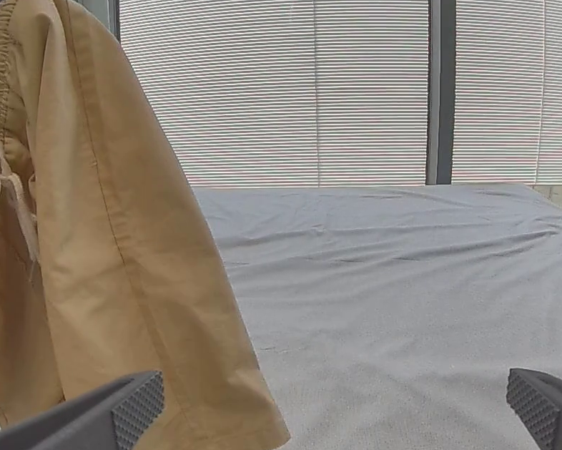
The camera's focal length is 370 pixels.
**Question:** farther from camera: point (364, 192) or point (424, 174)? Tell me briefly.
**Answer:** Point (424, 174), I'd say.

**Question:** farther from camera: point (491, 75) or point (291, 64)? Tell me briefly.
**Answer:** Point (291, 64), I'd say.

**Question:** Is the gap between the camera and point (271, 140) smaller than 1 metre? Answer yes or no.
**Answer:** No

